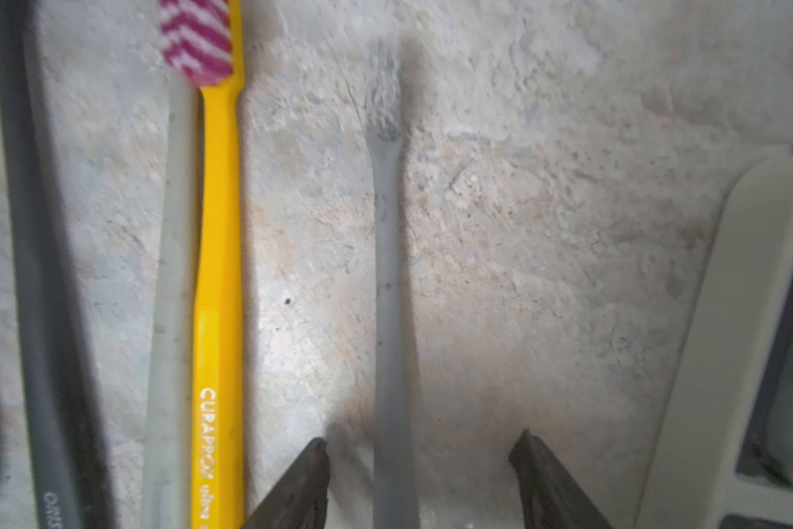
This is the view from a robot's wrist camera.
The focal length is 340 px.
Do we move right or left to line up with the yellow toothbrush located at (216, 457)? Should be left.
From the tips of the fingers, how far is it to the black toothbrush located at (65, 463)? That's about 10.2 cm.
